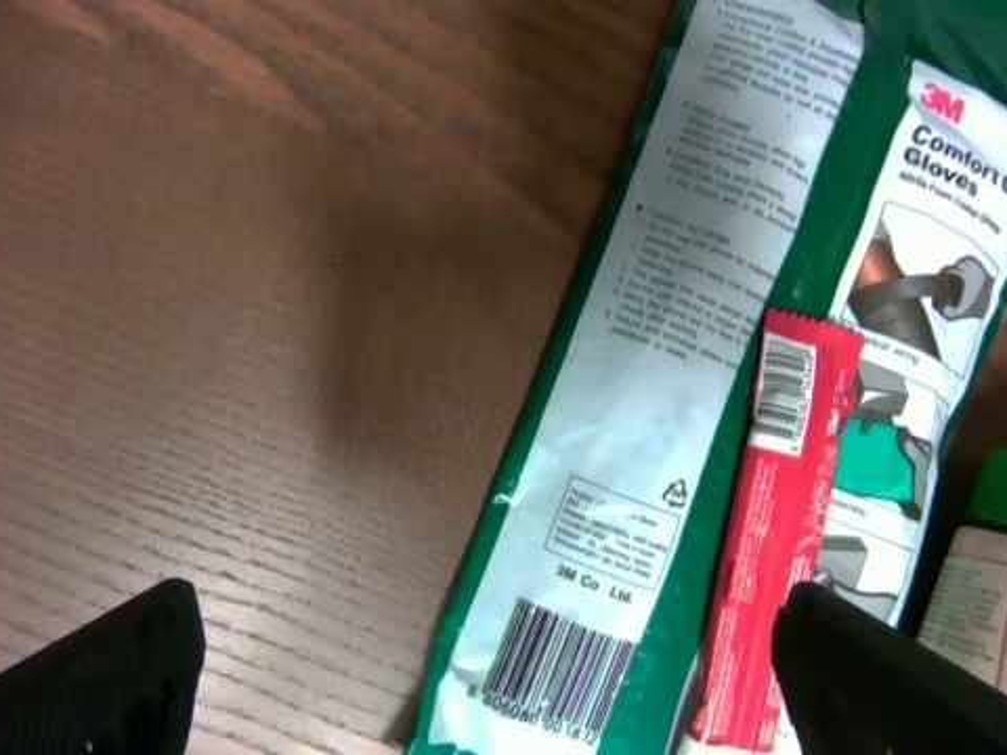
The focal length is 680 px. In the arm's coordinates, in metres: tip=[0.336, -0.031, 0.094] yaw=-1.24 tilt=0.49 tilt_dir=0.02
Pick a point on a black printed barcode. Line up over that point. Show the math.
Black printed barcode: pixel (559, 667)
Where the gripper would land: (422, 495)
Error right in the picture ≈ 0.038 m
Error up in the picture ≈ -0.047 m
Picture right, in the arm's axes = (cos(yaw), sin(yaw)) = (cos(-1.24), sin(-1.24)) = (0.325, -0.946)
Picture up, in the arm's axes = (-sin(yaw), cos(yaw)) = (0.946, 0.325)
Move = error right × picture right + error up × picture up = 0.038 × (0.325, -0.946) + (-0.047) × (0.946, 0.325) = (-0.032, -0.051) m
Target = tip + move = (0.336, -0.031) + (-0.032, -0.051) = (0.304, -0.082) m
Distance to move = √((-0.032)² + (-0.051)²) = 0.060 m
Already lined up (within 0.02 m)? 0.060 ≥ 0.02, so no
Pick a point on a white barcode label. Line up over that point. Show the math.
White barcode label: pixel (787, 357)
Where the gripper would land: (422, 495)
Error right in the picture ≈ 0.102 m
Error up in the picture ≈ 0.041 m
Picture right, in the arm's axes = (cos(yaw), sin(yaw)) = (cos(-1.24), sin(-1.24)) = (0.325, -0.946)
Picture up, in the arm's axes = (-sin(yaw), cos(yaw)) = (0.946, 0.325)
Move = error right × picture right + error up × picture up = 0.102 × (0.325, -0.946) + 0.041 × (0.946, 0.325) = (0.072, -0.083) m
Target = tip + move = (0.336, -0.031) + (0.072, -0.083) = (0.408, -0.114) m
Distance to move = √(0.072² + (-0.083)²) = 0.110 m
Already lined up (within 0.02 m)? 0.110 ≥ 0.02, so no
